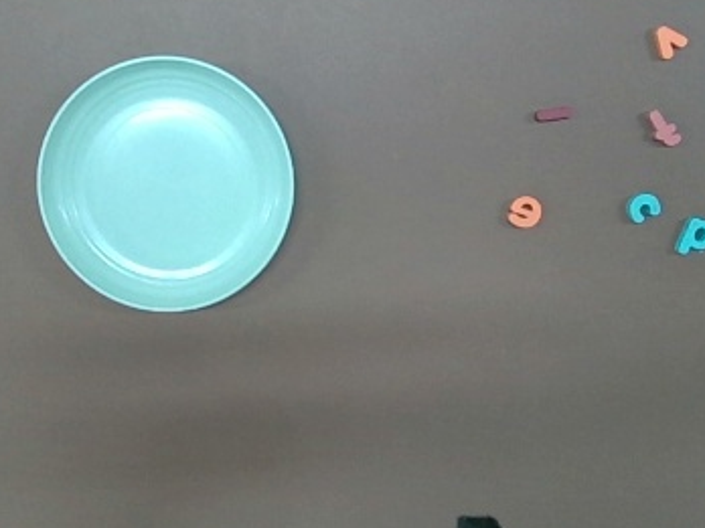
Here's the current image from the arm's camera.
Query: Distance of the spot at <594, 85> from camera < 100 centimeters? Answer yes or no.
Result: yes
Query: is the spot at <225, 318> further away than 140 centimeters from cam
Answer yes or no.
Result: no
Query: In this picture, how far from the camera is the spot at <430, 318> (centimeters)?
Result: The distance from the camera to the spot at <430, 318> is 65.9 centimeters.
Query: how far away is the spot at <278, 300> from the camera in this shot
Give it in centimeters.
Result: The spot at <278, 300> appears at a camera distance of 64.2 centimeters.
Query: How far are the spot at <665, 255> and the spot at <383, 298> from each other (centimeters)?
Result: distance from the spot at <665, 255> to the spot at <383, 298> is roughly 23.5 centimeters
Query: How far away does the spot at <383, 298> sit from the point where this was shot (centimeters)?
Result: From the lens, the spot at <383, 298> is about 65.1 centimeters away.
